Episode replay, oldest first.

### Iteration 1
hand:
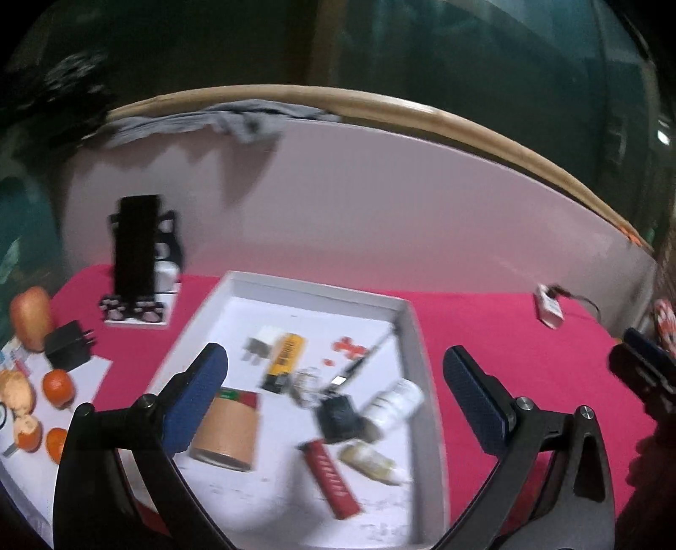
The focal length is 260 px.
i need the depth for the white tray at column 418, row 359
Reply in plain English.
The distance from the camera to the white tray at column 418, row 359 comes out to 27.3 cm.

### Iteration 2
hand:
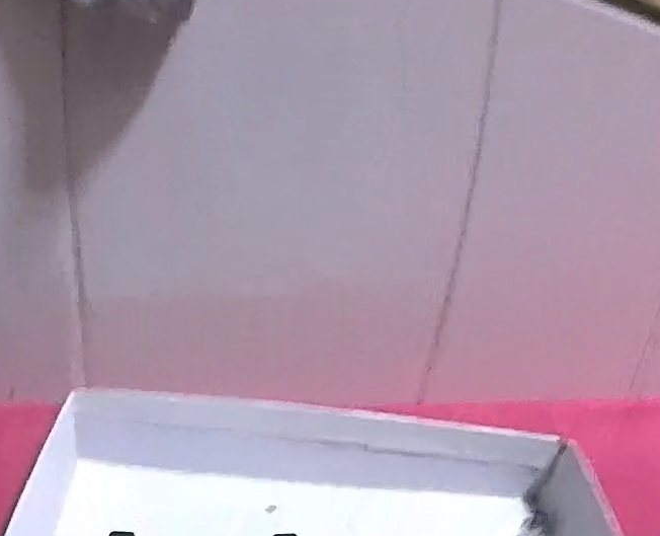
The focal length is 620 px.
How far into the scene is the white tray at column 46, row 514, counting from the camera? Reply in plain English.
The white tray at column 46, row 514 is at a depth of 22.6 cm.
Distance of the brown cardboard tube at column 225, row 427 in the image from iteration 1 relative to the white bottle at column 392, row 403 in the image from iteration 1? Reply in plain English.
The brown cardboard tube at column 225, row 427 in the image from iteration 1 lies at a distance from the white bottle at column 392, row 403 in the image from iteration 1 of about 14.4 cm.

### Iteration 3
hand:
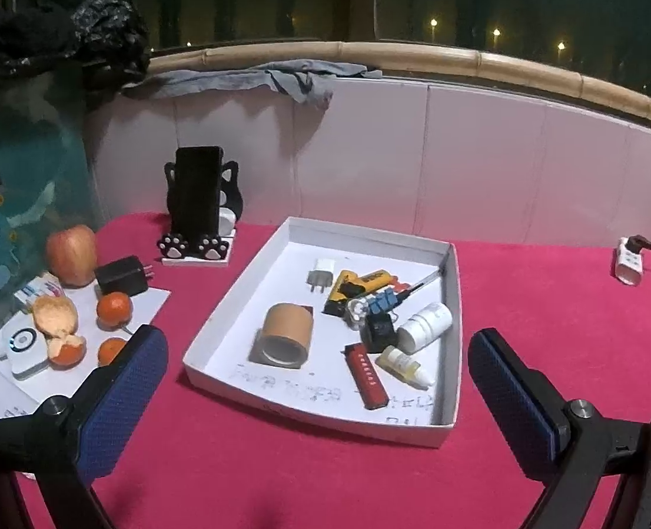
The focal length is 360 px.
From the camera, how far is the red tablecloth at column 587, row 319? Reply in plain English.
The range from the camera to the red tablecloth at column 587, row 319 is 41.6 cm.
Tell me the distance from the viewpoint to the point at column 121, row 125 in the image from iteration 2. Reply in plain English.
Along the camera's viewing axis, the point at column 121, row 125 in the image from iteration 2 is 26.6 cm out.
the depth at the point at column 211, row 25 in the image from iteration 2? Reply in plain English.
The point at column 211, row 25 in the image from iteration 2 lies at roughly 25.9 cm from the camera.

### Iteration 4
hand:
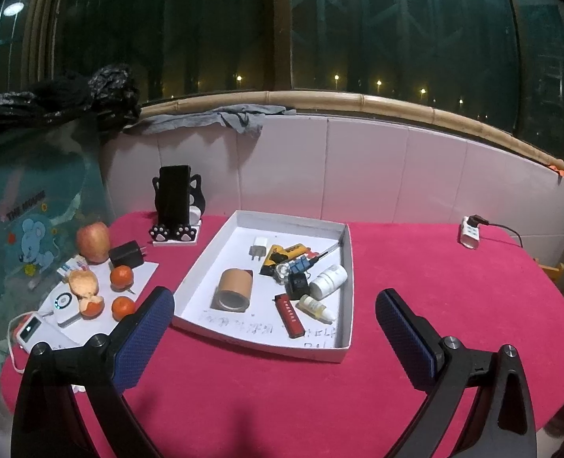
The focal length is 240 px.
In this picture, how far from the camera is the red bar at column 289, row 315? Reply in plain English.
The distance from the camera to the red bar at column 289, row 315 comes out to 34.2 cm.
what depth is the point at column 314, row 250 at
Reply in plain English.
The estimated depth of the point at column 314, row 250 from the camera is 50.1 cm.
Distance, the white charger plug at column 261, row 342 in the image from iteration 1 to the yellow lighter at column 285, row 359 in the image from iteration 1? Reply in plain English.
The estimated distance from the yellow lighter at column 285, row 359 in the image from iteration 1 to the white charger plug at column 261, row 342 in the image from iteration 1 is 3.2 cm.
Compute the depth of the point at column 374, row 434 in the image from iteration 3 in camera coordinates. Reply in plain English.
The distance from the camera to the point at column 374, row 434 in the image from iteration 3 is 29.3 cm.
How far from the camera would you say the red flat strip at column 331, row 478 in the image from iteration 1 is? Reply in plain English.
Measured from the camera, the red flat strip at column 331, row 478 in the image from iteration 1 is 16.6 cm away.
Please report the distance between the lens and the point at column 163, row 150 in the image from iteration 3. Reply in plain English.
Seen from the camera, the point at column 163, row 150 in the image from iteration 3 lies at a depth of 55.1 cm.
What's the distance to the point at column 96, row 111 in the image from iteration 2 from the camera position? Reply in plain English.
The point at column 96, row 111 in the image from iteration 2 lies at roughly 26.0 cm from the camera.
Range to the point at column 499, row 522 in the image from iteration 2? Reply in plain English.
The camera is separated from the point at column 499, row 522 in the image from iteration 2 by 29.4 cm.
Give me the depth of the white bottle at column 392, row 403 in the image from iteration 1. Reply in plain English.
The depth of the white bottle at column 392, row 403 in the image from iteration 1 is 21.3 cm.
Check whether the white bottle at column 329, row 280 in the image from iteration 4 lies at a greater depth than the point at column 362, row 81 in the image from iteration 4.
nope
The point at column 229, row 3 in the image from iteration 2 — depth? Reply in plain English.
From the lens, the point at column 229, row 3 in the image from iteration 2 is about 25.7 cm away.
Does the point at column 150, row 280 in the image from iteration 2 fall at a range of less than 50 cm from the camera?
yep
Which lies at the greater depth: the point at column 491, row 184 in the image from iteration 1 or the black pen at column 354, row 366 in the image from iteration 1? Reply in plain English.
Comparing how far the point at column 491, row 184 in the image from iteration 1 and the black pen at column 354, row 366 in the image from iteration 1 are from the camera, the farther is the point at column 491, row 184 in the image from iteration 1.
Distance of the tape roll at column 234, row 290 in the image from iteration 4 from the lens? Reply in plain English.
The tape roll at column 234, row 290 in the image from iteration 4 appears at a camera distance of 33.4 cm.
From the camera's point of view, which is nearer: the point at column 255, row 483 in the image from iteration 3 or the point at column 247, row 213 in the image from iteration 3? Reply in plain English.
Of the two, the point at column 255, row 483 in the image from iteration 3 and the point at column 247, row 213 in the image from iteration 3, the one nearest the camera is the point at column 255, row 483 in the image from iteration 3.
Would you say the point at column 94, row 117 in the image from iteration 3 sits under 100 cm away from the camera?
yep
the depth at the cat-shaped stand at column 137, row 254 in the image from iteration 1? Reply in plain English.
From the lens, the cat-shaped stand at column 137, row 254 in the image from iteration 1 is about 27.2 cm away.
